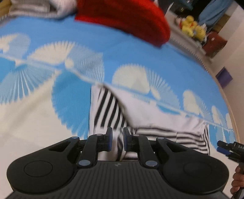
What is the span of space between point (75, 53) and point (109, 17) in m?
0.35

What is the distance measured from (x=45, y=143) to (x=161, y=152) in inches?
8.12

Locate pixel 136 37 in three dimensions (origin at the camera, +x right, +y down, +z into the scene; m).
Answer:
(0.102, -0.386, 0.595)

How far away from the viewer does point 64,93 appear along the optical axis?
0.25 meters

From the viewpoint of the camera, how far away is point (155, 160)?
61 mm

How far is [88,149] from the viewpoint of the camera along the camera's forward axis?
74mm

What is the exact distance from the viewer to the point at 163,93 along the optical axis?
0.39m

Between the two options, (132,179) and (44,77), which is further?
(44,77)

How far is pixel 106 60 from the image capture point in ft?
1.23

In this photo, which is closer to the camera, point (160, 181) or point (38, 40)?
point (160, 181)

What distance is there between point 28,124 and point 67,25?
1.625 ft

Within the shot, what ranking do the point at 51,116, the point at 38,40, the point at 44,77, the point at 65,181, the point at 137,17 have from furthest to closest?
the point at 137,17 → the point at 38,40 → the point at 44,77 → the point at 51,116 → the point at 65,181

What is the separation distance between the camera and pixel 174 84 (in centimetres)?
46.1

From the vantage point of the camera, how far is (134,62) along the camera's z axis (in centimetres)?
43.1

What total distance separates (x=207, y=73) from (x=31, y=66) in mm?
1423

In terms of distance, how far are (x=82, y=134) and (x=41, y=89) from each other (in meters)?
0.15

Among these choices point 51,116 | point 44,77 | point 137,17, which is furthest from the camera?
point 137,17

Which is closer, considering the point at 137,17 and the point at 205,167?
the point at 205,167

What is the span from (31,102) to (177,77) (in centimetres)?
59.9

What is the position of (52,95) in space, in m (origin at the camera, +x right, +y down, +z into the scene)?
(-0.156, -0.016, 0.232)

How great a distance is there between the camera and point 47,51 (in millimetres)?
295

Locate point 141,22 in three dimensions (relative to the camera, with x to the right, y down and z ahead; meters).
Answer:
(0.125, -0.429, 0.498)

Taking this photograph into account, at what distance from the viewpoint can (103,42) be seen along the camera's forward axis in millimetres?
434
